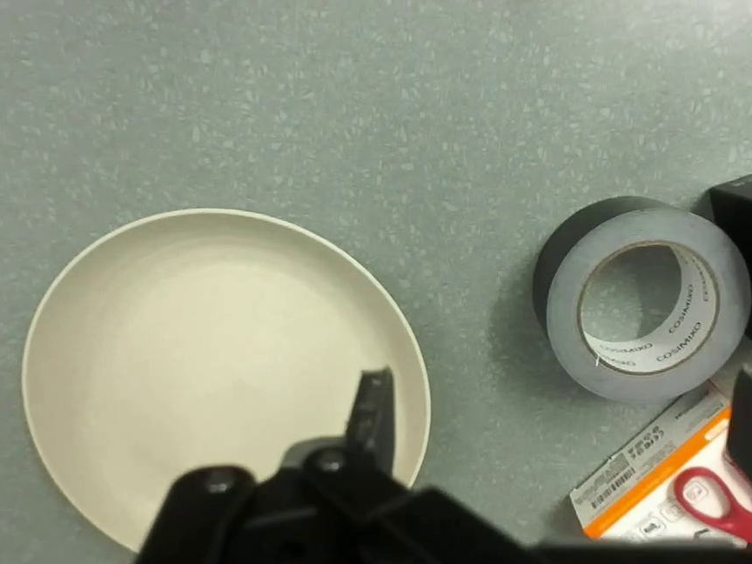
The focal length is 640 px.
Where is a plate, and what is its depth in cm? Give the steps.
Pixel: (214, 323)
Endpoints: (25, 411), (405, 320)
Size in pixels = √((405 - 25)² + (411 - 320)²) = 391 px
Real size ≈ 24.7 cm
Depth = focal length × real size / size in pixels = 640 × 24.7 / 391 = 40.4 cm
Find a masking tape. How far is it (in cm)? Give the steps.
Pixel: (647, 368)
Endpoints: (550, 341), (738, 250)
Size in pixels = √((738 - 550)² + (341 - 250)²) = 209 px
Real size ≈ 11.4 cm
Depth = focal length × real size / size in pixels = 640 × 11.4 / 209 = 34.9 cm
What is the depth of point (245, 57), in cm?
37.3
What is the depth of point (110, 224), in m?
0.401
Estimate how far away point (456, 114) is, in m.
0.383
